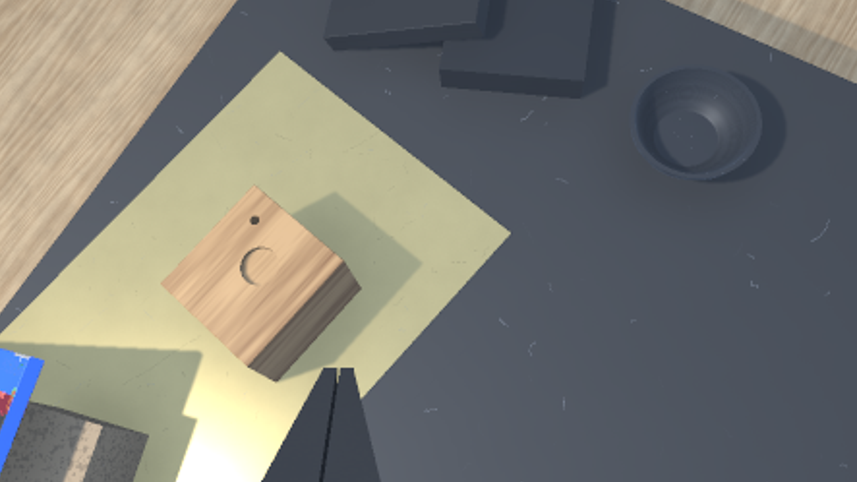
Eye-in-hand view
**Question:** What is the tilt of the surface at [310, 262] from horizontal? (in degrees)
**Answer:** 0

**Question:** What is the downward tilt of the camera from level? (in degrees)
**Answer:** 71

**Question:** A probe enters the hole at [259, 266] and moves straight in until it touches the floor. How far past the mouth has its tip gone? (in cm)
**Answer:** 0.4

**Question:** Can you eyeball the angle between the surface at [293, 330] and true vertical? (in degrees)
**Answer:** 1

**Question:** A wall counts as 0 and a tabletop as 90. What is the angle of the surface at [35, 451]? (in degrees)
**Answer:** 90

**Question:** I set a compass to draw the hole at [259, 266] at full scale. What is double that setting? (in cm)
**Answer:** 2.4

